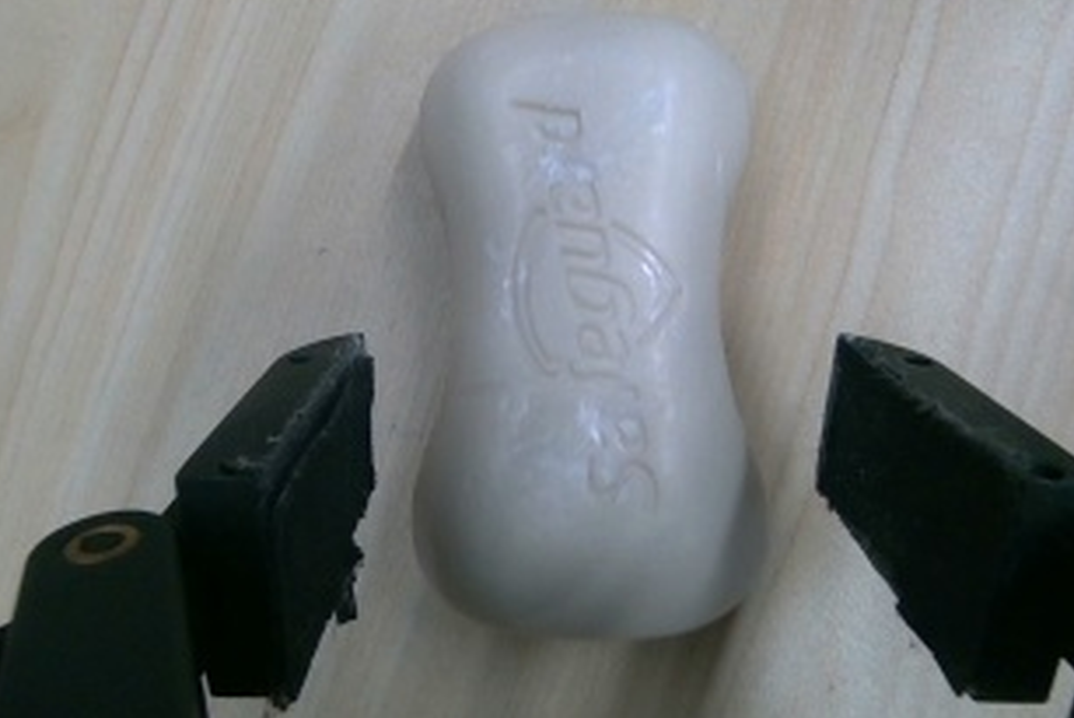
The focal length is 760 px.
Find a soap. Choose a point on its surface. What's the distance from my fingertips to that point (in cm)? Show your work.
Where the fingertips would meet: at (596, 390), depth ≈ 11.4 cm
Soap: at (585, 323), depth ≈ 10.2 cm
Forward = object depth − fingertip depth = 10.2 − 11.4 = -1.2 cm
Right of the fingertips ≈ -0.2 cm
Down from the fingertips ≈ -1.0 cm
Total distance = √(forward² + right² + down²) = √((-1.2)² + (-0.2)² + (-1.0)²) = 1.6 cm
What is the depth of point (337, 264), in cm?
13.8
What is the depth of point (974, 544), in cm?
7.1
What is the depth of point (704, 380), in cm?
10.3
